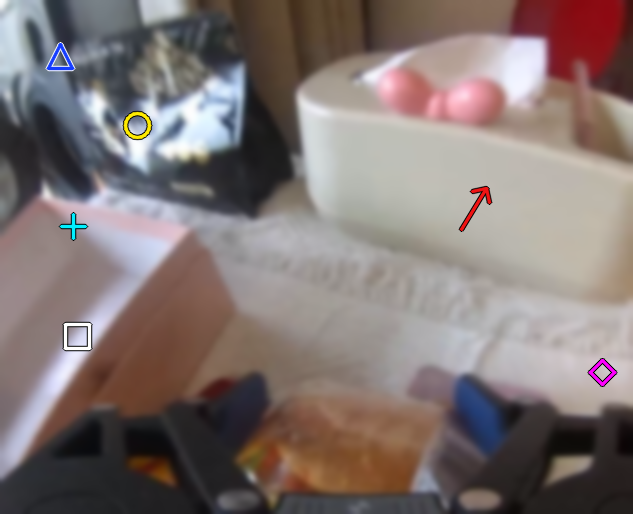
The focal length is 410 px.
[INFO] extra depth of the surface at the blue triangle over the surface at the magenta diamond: 15.4 inches
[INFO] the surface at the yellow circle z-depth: 12.9 inches
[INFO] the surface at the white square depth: 10.8 inches
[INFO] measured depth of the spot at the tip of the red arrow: 7.6 inches
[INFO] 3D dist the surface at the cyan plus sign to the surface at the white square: 3.7 inches
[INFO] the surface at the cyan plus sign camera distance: 12.0 inches
